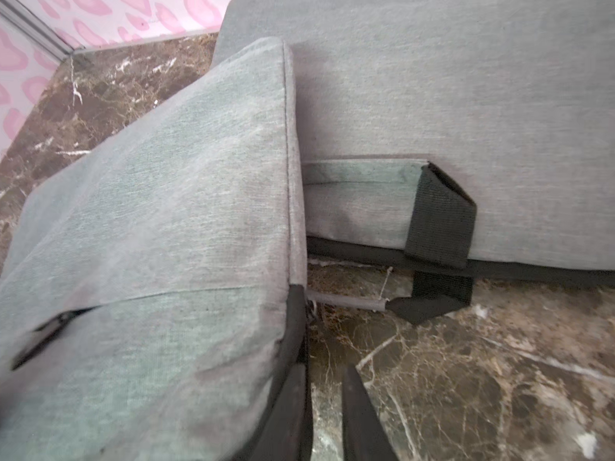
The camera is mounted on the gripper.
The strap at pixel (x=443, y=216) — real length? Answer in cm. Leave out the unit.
5.4

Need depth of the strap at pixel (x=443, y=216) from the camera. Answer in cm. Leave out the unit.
16.7

